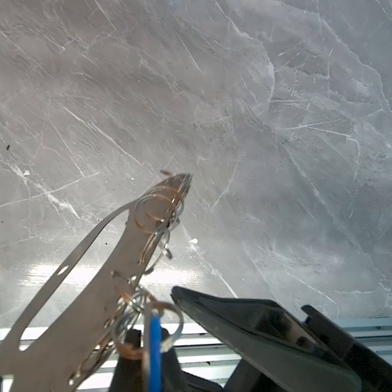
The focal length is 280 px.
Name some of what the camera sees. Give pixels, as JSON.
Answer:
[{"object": "keyring", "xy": [68, 341]}]

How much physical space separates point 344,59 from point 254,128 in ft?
0.596

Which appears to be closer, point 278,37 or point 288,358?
point 288,358

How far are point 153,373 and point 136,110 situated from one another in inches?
13.33

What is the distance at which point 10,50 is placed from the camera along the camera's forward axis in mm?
301

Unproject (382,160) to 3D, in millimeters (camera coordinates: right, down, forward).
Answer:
(307, -59, 538)

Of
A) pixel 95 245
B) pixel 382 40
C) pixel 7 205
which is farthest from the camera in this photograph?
pixel 382 40

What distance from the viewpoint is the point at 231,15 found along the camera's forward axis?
40.0 centimetres

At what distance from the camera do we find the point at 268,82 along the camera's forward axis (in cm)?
43.6

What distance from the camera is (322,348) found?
145 mm

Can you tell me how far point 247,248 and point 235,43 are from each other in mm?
285

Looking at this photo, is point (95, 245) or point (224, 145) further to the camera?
point (224, 145)

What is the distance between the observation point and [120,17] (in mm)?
344

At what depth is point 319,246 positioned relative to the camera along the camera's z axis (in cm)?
51.7

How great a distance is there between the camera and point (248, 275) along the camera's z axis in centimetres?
47.3

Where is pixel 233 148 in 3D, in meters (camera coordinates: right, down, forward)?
(0.052, -0.067, 0.431)

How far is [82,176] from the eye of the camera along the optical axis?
354 mm

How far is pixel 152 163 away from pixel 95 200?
0.090m
